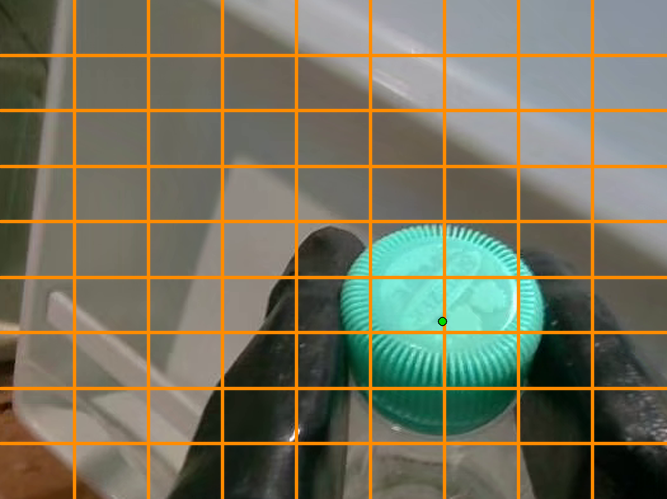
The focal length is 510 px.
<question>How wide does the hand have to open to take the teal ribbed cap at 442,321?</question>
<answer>1.1 inches</answer>
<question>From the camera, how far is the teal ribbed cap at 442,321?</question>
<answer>2.8 inches</answer>
